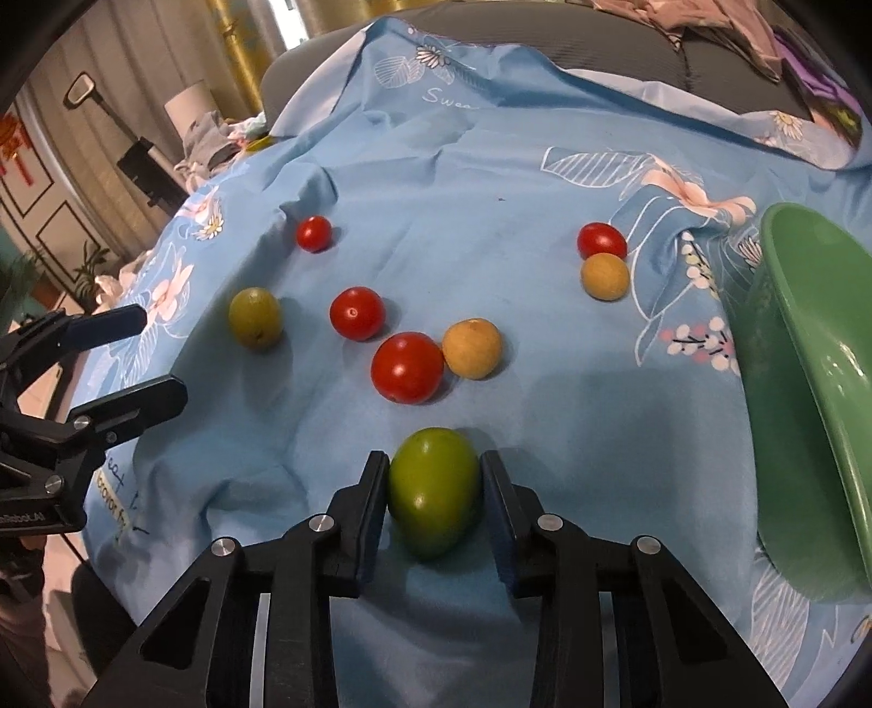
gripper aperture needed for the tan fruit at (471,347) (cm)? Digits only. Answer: 2.6
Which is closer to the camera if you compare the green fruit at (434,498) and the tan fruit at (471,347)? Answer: green fruit
